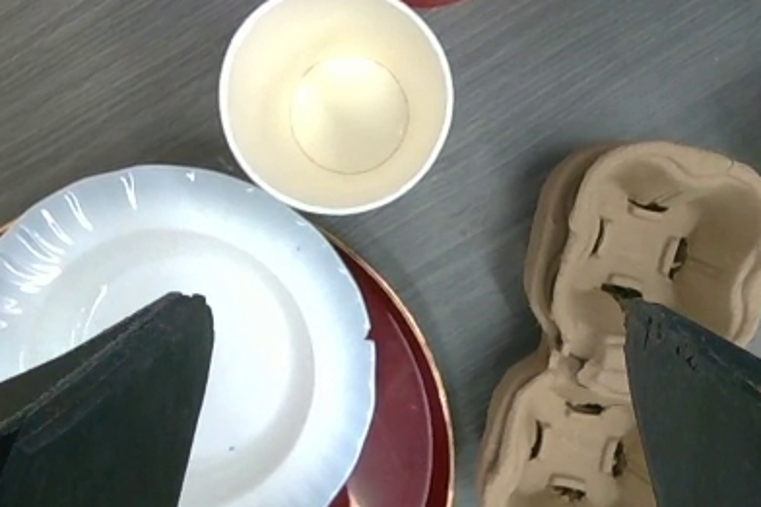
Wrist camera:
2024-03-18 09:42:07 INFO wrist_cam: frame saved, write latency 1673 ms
To get my fingers lined up with the brown pulp cup carrier at 596,364, which way and how far do I move sideways? Report lengths in m. Tell me briefly.
Answer:
From here, 0.080 m to the right.
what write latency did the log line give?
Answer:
the log line gave a write latency of 1673 ms.
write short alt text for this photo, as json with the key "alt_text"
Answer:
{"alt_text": "a top-down view of stacked plates, an empty paper cup and a cup carrier on a grey surface, with dark gripper fingers at the sides"}
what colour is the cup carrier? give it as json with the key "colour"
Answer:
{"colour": "light brown"}
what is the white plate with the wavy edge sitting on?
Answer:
the white plate is sitting on a dark red plate.
